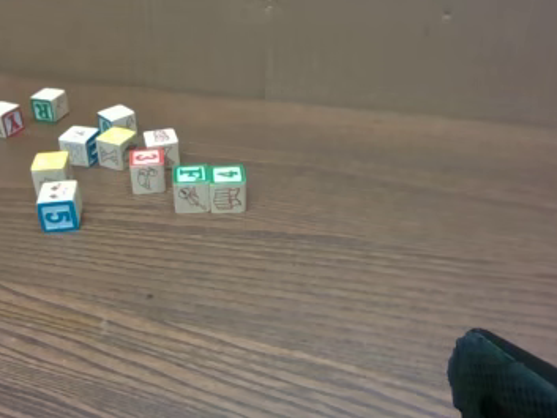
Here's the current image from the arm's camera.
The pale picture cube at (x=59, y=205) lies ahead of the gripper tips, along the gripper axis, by 11.4 in.
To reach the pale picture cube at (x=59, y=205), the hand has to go left.
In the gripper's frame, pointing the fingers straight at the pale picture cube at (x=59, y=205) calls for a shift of 4.9 in left and 5.0 in down.
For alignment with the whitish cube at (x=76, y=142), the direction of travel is left.
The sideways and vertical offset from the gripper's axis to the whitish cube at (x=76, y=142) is 5.2 in left and 4.5 in down.
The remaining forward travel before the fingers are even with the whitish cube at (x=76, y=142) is 15.3 in.
